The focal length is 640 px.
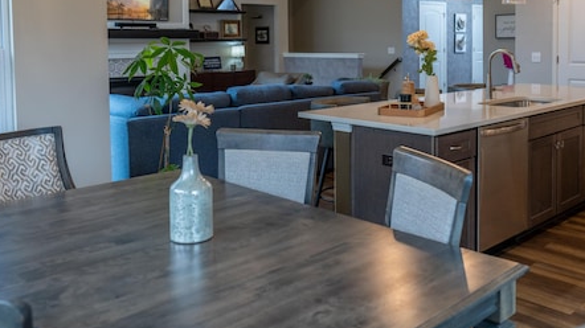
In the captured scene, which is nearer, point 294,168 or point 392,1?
point 294,168

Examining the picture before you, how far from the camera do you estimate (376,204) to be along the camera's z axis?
3.60 meters

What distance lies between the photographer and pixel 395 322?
4.17 feet

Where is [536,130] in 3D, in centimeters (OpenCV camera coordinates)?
(156, -21, 400)

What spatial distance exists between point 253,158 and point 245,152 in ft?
0.13

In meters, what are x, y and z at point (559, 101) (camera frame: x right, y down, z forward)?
(1.91, -0.45, 4.48)

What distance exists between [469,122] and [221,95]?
2.61 meters

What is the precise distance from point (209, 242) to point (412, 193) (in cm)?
63

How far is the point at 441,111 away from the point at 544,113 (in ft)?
2.43

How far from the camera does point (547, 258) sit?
3768 millimetres

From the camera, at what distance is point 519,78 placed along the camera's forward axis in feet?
27.0

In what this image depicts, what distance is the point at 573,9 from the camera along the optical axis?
7403 millimetres

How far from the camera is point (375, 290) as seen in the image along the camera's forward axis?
1.43 m

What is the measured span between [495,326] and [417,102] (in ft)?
8.28

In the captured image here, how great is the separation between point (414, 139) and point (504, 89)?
7.96ft

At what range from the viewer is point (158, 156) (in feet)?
16.7

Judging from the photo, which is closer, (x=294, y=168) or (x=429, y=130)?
(x=294, y=168)

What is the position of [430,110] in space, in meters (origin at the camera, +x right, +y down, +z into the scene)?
(0.83, -0.32, 3.80)

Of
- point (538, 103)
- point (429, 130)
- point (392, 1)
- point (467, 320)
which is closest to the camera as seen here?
point (467, 320)

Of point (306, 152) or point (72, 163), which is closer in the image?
point (306, 152)

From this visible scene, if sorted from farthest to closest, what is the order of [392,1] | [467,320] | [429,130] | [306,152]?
[392,1]
[429,130]
[306,152]
[467,320]

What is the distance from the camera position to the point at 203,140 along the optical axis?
5355 mm

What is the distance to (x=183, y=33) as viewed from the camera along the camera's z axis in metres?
9.10
